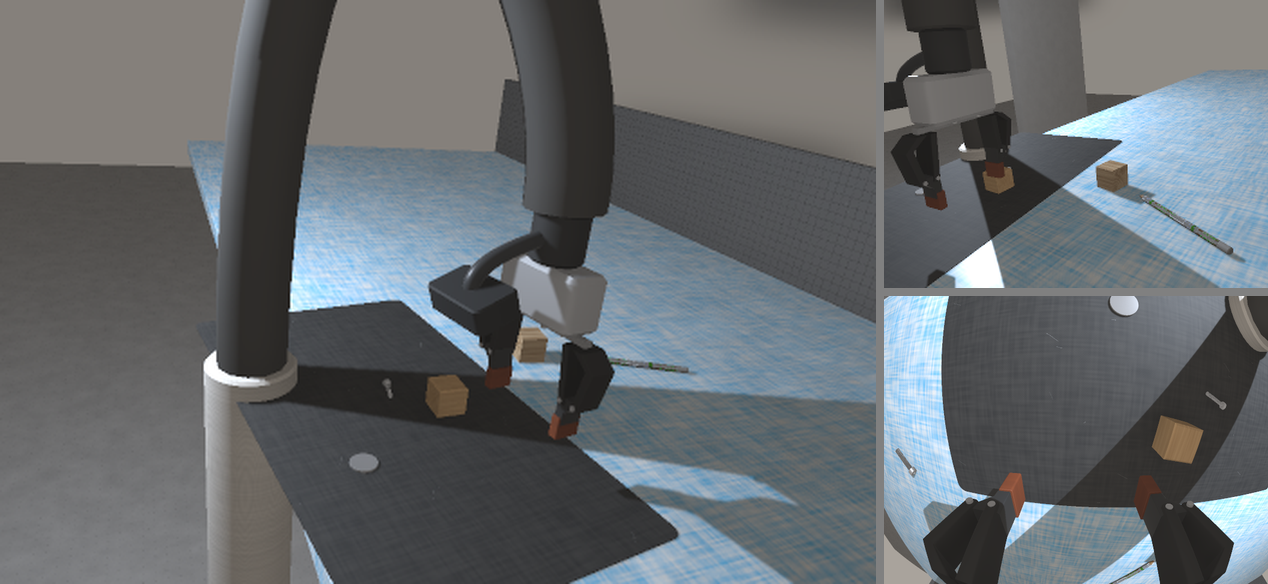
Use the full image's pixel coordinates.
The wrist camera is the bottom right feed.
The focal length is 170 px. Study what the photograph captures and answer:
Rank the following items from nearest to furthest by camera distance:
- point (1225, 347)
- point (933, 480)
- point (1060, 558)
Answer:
1. point (1225, 347)
2. point (933, 480)
3. point (1060, 558)

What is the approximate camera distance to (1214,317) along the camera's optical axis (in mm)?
103

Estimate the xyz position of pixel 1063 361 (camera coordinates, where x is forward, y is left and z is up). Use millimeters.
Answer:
(129, 10, 62)

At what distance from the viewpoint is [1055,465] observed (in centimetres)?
15.9

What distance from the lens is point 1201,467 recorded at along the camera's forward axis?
15.5 cm

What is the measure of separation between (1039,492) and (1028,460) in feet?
0.123

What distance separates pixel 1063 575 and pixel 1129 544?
131 millimetres

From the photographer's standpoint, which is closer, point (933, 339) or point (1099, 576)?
point (933, 339)

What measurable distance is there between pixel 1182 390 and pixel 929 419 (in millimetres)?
263

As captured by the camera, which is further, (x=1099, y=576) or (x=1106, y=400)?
(x=1099, y=576)

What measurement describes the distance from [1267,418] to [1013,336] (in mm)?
312

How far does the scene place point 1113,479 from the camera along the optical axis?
0.532ft

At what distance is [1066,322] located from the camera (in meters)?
0.118

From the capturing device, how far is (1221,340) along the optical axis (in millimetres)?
110

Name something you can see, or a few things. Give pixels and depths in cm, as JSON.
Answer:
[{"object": "bolt", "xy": [1216, 400], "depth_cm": 12.6}, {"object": "pencil", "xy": [1133, 572], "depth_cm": 21.7}, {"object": "coin", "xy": [1124, 305], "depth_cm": 10.9}, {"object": "block", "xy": [1177, 440], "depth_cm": 11.6}]

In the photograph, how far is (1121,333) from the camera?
119 mm

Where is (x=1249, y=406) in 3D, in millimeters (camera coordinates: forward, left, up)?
(129, -200, 39)

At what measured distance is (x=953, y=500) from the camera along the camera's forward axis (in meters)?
0.187
